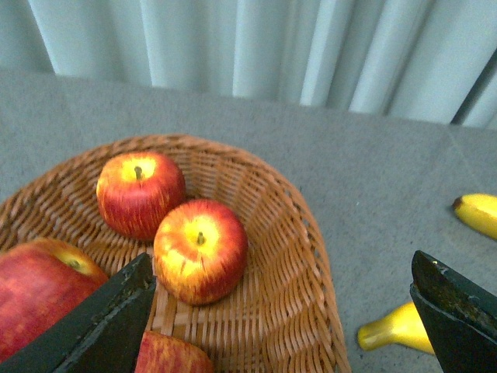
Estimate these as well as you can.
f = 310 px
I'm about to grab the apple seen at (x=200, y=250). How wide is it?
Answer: A grasp on the apple seen at (x=200, y=250) requires a jaw opening of about 2.5in.
